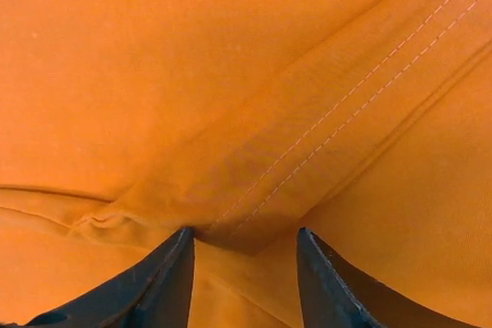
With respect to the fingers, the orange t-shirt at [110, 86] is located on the left.
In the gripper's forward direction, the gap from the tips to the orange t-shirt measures 5.6 cm.
